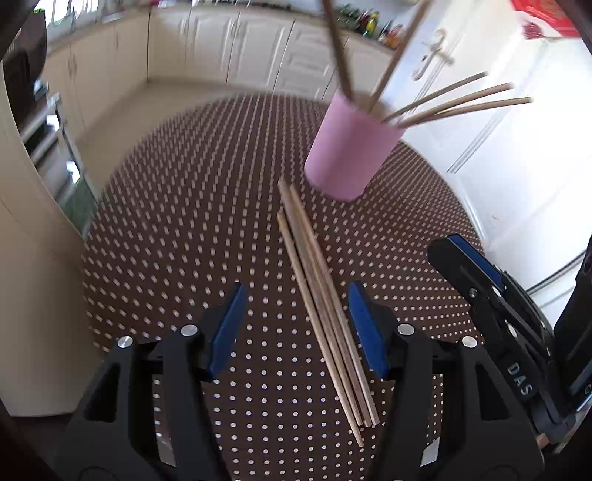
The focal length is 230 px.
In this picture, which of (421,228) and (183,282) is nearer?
(183,282)

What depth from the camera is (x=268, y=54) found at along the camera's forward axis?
1335 mm

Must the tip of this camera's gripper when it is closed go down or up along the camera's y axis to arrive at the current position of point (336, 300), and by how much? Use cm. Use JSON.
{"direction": "down", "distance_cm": 2.9}

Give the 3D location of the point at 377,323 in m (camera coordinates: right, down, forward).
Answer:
(0.031, 0.037, 0.081)

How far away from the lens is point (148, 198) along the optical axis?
0.199 meters

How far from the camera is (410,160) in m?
0.388

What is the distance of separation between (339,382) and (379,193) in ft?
0.786

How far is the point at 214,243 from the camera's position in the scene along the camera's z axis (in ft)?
0.644

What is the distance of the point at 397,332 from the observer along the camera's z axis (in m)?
0.073

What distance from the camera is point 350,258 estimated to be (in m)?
0.228

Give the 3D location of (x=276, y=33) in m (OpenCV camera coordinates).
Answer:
(-0.150, -1.385, 1.180)

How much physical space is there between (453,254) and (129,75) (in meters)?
2.107

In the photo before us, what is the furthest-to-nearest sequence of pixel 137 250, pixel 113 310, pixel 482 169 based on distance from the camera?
pixel 482 169
pixel 137 250
pixel 113 310

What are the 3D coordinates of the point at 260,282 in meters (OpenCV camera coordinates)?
(-0.032, 0.045, 0.190)

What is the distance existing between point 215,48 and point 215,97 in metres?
0.426

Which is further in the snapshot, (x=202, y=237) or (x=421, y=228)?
(x=421, y=228)

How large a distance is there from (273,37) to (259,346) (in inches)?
70.88

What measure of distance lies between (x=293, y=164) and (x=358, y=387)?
0.838ft

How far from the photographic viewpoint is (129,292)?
149 mm

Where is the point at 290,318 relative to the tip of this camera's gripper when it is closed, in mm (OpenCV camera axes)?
(-6, 39, 50)

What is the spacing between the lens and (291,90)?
1.601 metres

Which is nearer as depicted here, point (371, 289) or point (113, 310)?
point (113, 310)

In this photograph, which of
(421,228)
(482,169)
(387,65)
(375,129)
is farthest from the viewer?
(387,65)

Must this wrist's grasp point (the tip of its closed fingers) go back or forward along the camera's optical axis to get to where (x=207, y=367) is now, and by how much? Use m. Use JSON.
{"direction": "back", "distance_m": 0.070}

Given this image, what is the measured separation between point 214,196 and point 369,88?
5.855 ft

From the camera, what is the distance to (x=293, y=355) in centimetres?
16.5

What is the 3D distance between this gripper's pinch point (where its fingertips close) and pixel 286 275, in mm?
70
